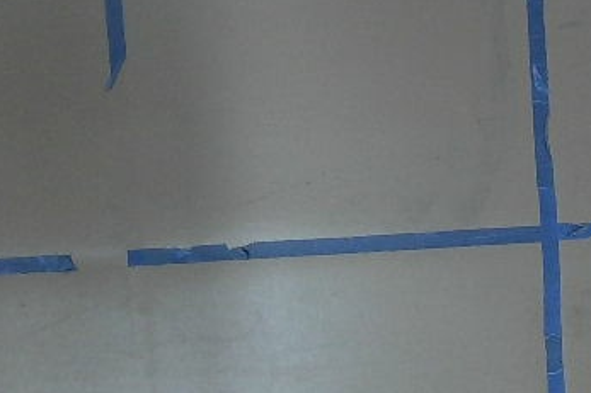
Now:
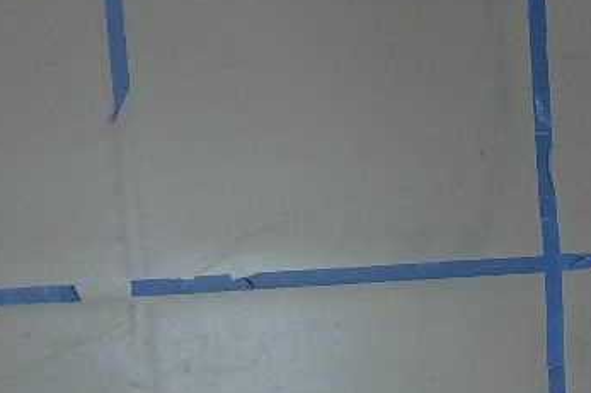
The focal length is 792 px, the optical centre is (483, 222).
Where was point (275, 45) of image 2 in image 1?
[272, 13]
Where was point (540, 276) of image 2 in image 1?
[537, 246]
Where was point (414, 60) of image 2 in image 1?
[411, 28]
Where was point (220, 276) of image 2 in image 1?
[216, 246]
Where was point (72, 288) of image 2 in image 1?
[68, 258]
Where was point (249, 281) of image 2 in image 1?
[245, 251]
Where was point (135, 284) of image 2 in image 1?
[132, 254]
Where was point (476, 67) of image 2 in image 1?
[473, 35]
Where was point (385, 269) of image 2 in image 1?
[382, 239]
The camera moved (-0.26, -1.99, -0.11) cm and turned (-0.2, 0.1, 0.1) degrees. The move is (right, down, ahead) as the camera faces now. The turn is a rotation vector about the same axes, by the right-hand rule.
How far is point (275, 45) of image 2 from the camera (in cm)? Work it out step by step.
In image 1: (272, 13)
Lens distortion: small
Corrected for the turn = (272, 13) rotated by (0.2, -0.1, -0.1) degrees = (270, 10)
Parallax in y = 10 - 45 = -35 px
Pixels from centre = 10 - 222 = -212 px
Depth = (focal length * move down - pixels from centre * move ahead) / parallax = (792 * (-1.99) - (-212) * (-0.11)) / (-35) = (-1576.08 - 23.32) / (-35) = -1599.4 / (-35) = 45.7 cm
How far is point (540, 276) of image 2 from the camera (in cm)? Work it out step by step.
In image 1: (537, 246)
Lens distortion: small
Corrected for the turn = (537, 246) rotated by (0.2, -0.1, -0.1) degrees = (536, 243)
Parallax in y = 243 - 276 = -33 px
Pixels from centre = 243 - 222 = 21 px
Depth = (focal length * move down - pixels from centre * move ahead) / parallax = (792 * (-1.99) - 21 * (-0.11)) / (-33) = (-1576.08 - (-2.31)) / (-33) = -1573.77 / (-33) = 47.7 cm
